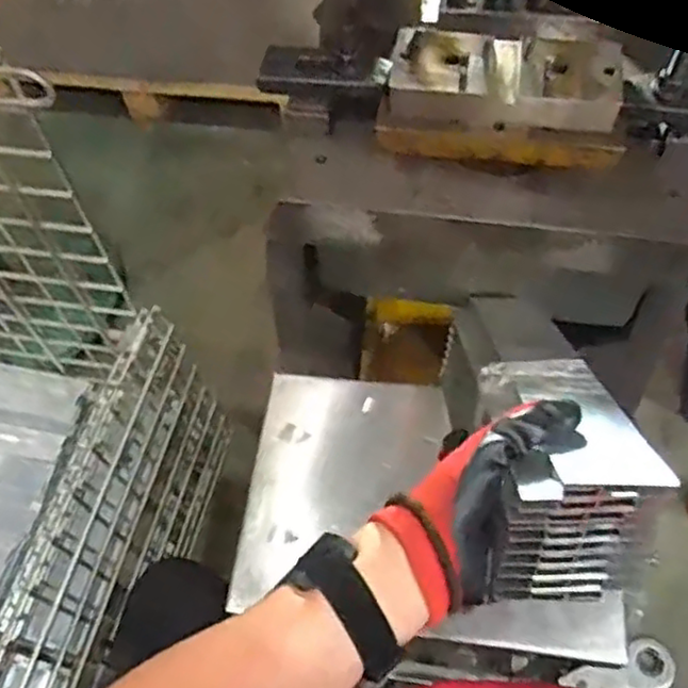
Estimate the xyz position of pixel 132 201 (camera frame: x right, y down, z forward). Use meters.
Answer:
(-0.452, -0.304, 1.532)

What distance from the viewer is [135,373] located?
32.89 inches

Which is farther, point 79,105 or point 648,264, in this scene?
point 79,105

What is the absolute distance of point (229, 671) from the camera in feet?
1.031

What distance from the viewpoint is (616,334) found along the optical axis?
0.814 m

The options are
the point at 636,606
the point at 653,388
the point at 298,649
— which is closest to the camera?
the point at 298,649

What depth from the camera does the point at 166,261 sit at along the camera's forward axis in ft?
4.883

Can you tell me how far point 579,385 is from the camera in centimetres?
49.7

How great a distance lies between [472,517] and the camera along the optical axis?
1.296 ft

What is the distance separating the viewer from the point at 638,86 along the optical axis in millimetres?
607

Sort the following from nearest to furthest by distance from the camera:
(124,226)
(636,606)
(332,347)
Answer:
1. (332,347)
2. (636,606)
3. (124,226)

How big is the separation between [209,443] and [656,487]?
2.484 feet

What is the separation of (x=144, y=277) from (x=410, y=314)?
58.6 centimetres

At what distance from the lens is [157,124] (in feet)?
5.165

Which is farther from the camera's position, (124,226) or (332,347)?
(124,226)

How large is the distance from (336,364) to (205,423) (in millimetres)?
204

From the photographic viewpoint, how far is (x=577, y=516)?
1.280 feet

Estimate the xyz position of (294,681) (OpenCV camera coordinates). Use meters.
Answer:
(-0.023, 0.156, 0.331)

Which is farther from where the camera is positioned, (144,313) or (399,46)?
(144,313)

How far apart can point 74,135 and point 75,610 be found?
3.662 ft

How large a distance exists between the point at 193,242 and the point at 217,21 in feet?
1.727

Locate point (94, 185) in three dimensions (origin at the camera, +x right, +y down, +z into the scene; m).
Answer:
(-0.533, -0.337, 1.528)

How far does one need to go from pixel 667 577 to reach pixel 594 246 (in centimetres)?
77.7
